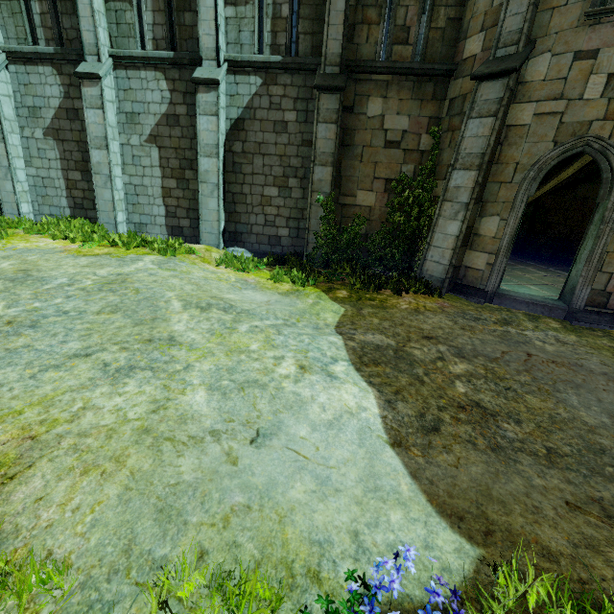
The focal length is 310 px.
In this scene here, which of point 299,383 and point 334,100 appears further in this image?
point 334,100

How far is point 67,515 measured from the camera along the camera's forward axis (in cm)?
205

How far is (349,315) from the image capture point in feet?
21.6

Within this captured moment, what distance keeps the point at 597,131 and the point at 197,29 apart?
10.8 meters

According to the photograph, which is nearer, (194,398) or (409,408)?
(194,398)

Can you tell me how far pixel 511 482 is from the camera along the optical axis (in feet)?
9.49

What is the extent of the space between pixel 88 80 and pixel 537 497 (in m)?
14.0

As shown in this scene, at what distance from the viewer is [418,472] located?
291 cm

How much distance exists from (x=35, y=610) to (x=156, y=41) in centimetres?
1278

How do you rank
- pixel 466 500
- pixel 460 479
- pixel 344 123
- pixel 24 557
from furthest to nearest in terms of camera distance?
pixel 344 123, pixel 460 479, pixel 466 500, pixel 24 557

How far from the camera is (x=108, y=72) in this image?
9547mm

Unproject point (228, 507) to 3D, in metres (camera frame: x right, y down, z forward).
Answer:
(-0.59, 1.51, 2.32)

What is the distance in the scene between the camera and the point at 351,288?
808cm

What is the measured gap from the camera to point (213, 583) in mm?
1891

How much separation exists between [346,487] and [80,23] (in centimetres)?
1376

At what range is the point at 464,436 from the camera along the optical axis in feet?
11.2

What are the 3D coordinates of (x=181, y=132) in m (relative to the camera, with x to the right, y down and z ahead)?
(-4.07, -5.67, 9.99)

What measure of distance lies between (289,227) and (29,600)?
978 cm

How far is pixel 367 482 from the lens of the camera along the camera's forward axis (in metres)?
2.78

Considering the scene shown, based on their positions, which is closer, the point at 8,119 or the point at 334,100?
the point at 334,100

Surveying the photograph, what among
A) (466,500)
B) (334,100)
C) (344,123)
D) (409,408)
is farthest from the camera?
(344,123)

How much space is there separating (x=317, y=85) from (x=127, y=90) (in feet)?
20.4

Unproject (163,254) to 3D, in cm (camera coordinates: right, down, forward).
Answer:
(-389, -142, 834)
